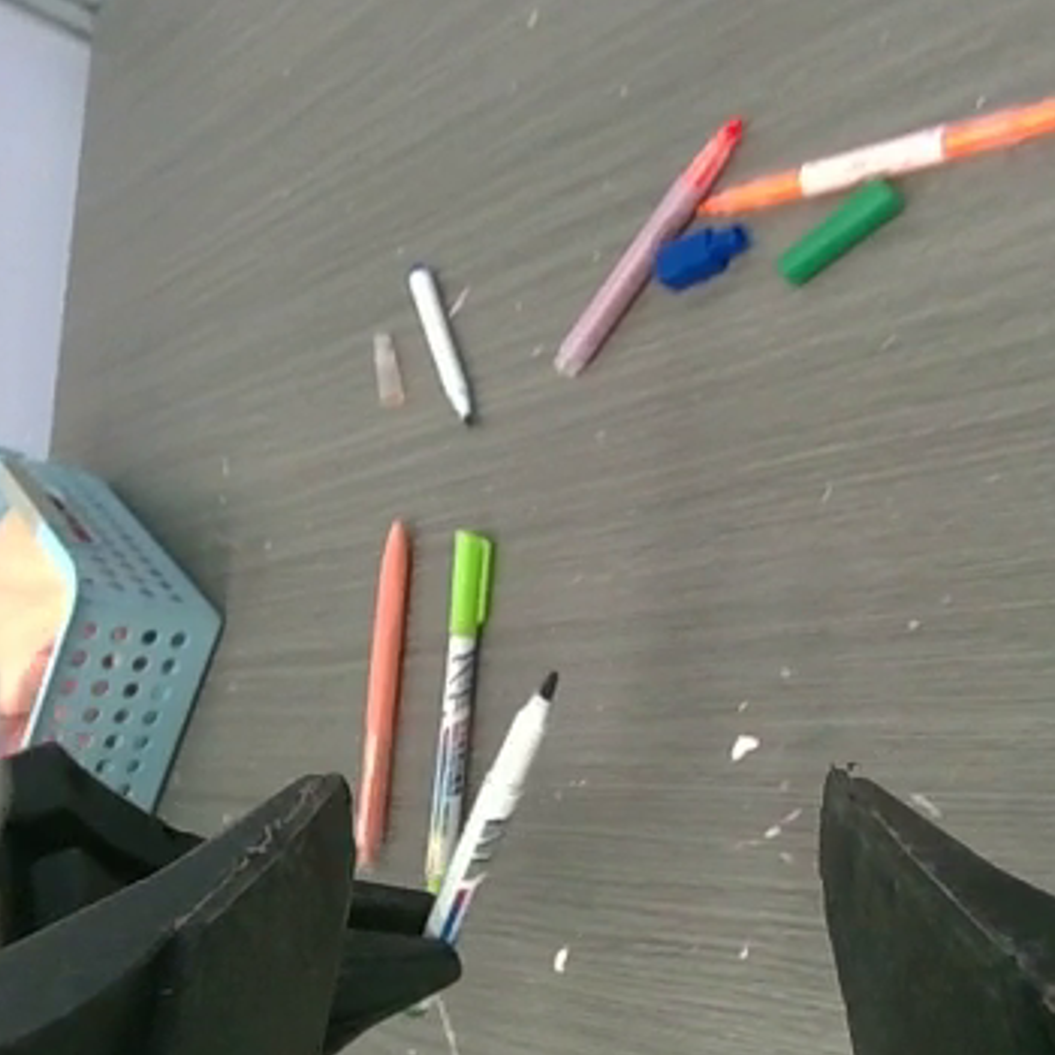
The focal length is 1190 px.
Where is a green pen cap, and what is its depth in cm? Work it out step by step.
Position in the image: (872, 203)
Endpoints: (781, 273), (895, 188)
Apparent span = sqrt((895 - 781)^2 + (273 - 188)^2) = 142 px
True span ≈ 4.1 cm
Depth = focal length * true span / apparent span = 1190 * 4.1 / 142 = 34.4 cm
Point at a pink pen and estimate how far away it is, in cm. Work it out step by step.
Position in the image: (631, 269)
Endpoints: (563, 371), (738, 119)
Apparent span = sqrt((738 - 563)^2 + (371 - 119)^2) = 307 px
True span ≈ 10.4 cm
Depth = focal length * true span / apparent span = 1190 * 10.4 / 307 = 40.3 cm
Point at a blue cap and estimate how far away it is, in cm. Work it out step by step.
Position in the image: (691, 260)
Endpoints: (657, 277), (746, 232)
Apparent span = sqrt((746 - 657)^2 + (277 - 232)^2) = 100 px
True span ≈ 3.4 cm
Depth = focal length * true span / apparent span = 1190 * 3.4 / 100 = 40.5 cm
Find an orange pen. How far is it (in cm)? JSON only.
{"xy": [1002, 128], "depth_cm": 32.7}
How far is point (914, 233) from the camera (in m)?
0.35
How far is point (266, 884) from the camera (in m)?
0.11
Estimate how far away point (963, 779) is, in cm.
32.0
